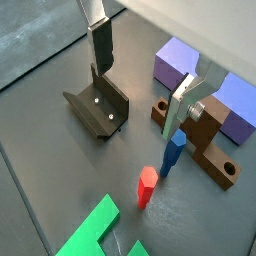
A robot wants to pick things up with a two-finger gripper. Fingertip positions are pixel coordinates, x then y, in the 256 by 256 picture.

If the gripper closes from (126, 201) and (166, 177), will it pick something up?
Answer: Yes

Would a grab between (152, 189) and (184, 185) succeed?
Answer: No

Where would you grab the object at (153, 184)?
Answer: [[132, 179], [161, 195]]

